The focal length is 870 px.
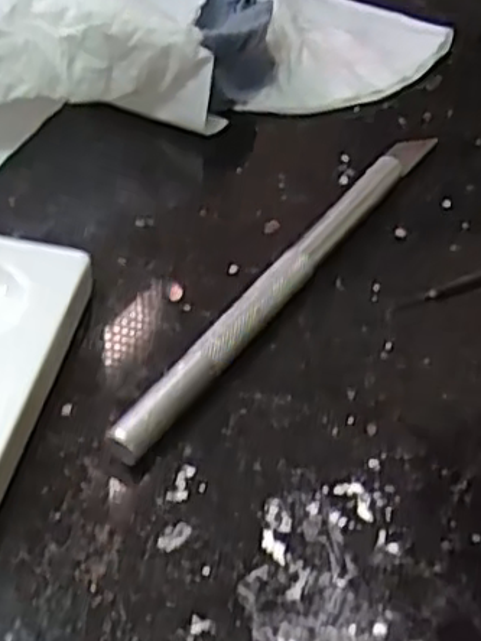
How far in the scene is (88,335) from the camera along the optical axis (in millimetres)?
189

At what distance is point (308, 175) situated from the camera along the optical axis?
24.1 cm

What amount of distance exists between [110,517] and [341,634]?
4.5 cm

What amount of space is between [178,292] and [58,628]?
0.274 ft

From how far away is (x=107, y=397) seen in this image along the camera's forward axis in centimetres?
17.9

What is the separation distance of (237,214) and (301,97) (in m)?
0.056

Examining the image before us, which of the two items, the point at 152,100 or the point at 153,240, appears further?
the point at 152,100

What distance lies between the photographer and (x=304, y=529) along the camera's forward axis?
0.163 meters

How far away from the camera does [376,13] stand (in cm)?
29.8

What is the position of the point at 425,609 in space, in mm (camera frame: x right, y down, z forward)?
(31, 49, 154)

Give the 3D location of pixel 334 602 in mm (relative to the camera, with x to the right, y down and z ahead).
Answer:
(16, 48, 153)

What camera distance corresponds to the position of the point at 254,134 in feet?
0.824

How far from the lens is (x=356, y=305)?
0.671ft

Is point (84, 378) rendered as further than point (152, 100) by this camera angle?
No

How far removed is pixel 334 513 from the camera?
0.166m

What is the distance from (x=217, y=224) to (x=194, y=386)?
0.060 meters

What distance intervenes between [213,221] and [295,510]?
8.5 cm

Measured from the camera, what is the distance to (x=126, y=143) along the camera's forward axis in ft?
0.799

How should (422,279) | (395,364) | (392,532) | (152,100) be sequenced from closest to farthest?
(392,532) < (395,364) < (422,279) < (152,100)

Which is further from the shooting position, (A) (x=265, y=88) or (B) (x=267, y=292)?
(A) (x=265, y=88)

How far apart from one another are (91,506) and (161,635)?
2.8 cm

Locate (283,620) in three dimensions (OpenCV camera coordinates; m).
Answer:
(0.007, 0.050, 0.150)

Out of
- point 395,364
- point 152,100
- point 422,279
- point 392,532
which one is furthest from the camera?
point 152,100
